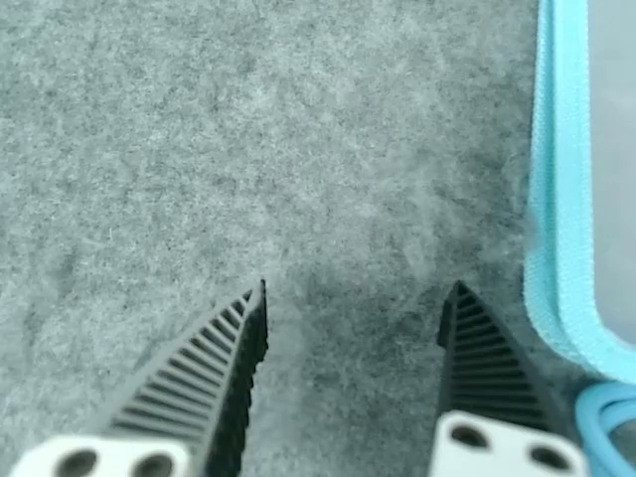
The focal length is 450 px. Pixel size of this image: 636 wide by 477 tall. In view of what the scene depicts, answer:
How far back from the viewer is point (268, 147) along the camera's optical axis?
0.153 metres

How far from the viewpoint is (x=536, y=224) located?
0.140 metres

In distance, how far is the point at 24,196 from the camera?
15.4cm

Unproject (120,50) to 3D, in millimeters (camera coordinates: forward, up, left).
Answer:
(163, 69, 71)

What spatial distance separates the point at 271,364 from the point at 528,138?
0.365ft

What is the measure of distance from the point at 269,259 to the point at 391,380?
0.053 meters

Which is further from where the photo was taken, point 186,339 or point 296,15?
point 296,15

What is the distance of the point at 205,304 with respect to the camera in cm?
14.4

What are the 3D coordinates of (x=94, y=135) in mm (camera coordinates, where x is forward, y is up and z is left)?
(157, 37, 77)

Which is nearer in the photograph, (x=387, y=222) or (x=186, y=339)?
(x=186, y=339)

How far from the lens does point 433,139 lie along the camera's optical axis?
0.494 ft

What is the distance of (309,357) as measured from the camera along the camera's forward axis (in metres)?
0.139

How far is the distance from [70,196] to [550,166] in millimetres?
156

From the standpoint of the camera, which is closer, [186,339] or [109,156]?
[186,339]

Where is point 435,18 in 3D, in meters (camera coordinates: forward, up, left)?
(0.160, 0.079, -0.042)

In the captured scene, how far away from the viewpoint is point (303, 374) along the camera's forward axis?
0.138 m

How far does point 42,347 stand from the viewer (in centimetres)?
14.4

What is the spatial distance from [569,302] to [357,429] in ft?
0.232

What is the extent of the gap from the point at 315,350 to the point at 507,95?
10.6 cm

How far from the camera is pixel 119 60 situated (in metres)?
0.162

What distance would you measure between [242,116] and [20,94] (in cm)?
8.2
